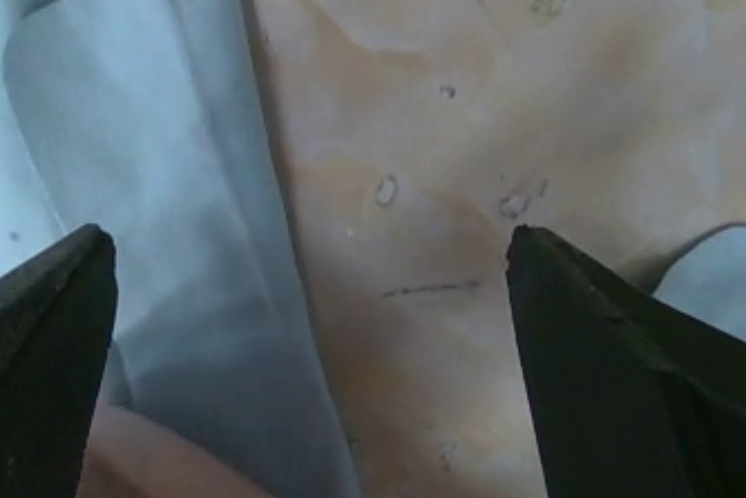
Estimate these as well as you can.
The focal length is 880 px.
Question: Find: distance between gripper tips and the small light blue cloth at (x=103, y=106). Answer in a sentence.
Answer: The straight-line distance between the gripper tips and the small light blue cloth at (x=103, y=106) is 50 millimeters.

